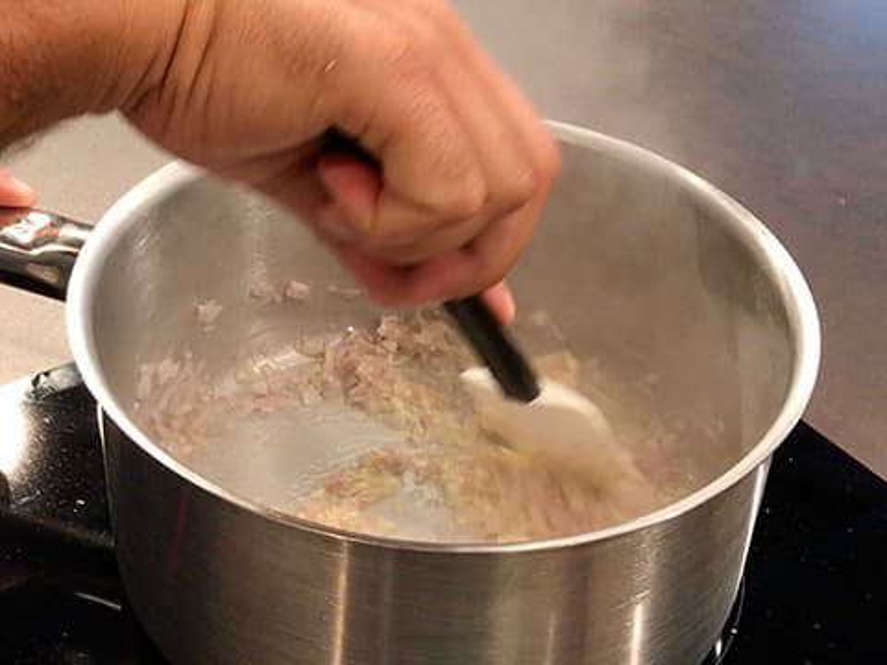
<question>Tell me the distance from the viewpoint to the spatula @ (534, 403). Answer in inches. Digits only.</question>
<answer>26.2</answer>
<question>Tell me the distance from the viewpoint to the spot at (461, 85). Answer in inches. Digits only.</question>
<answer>19.9</answer>
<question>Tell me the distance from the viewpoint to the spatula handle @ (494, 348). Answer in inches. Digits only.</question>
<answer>23.8</answer>
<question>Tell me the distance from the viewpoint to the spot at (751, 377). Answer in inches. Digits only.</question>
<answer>26.1</answer>
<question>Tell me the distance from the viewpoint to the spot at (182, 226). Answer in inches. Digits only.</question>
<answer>26.2</answer>
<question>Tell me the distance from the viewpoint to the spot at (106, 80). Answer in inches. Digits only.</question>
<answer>19.9</answer>
